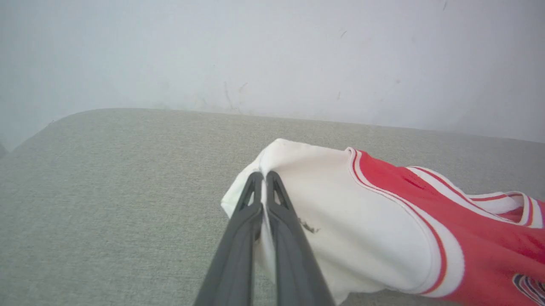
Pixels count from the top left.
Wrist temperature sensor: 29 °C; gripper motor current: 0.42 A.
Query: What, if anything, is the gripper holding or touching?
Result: White fabric
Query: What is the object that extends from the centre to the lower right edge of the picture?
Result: A red and white garment
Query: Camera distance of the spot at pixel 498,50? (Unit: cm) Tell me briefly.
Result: About 41.4 cm.
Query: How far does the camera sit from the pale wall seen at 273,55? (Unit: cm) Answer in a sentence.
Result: I'd estimate 43.5 cm.
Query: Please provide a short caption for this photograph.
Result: A robotic gripper reaches a red and white garment lying on a grey surface beside a pale wall.
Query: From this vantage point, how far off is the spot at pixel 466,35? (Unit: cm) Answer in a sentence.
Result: That's 39.9 cm.
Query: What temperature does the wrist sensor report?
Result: The wrist sensor reports a temperature of 29 °C.
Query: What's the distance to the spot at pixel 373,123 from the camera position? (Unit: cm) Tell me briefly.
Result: Around 54.3 cm.
